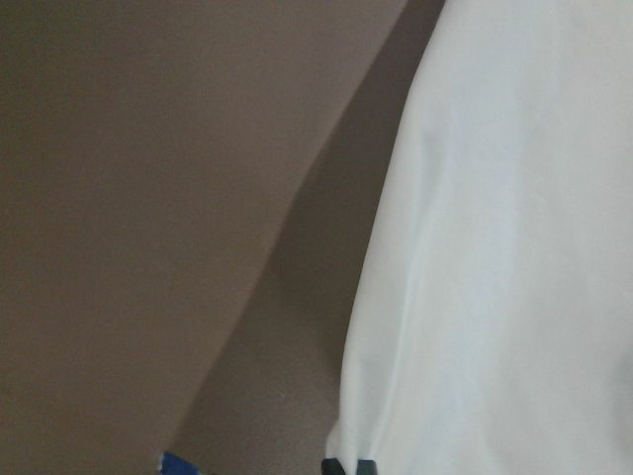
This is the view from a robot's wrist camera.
The estimated depth of the cloth at <495, 248> from the camera is 0.225 m.
The distance between the lens and the point at <176, 248> is 0.211 m.
The point at <128, 353> lies at roughly 0.209 m from the camera.
The distance from the camera to the point at <464, 432> is 0.221 m.
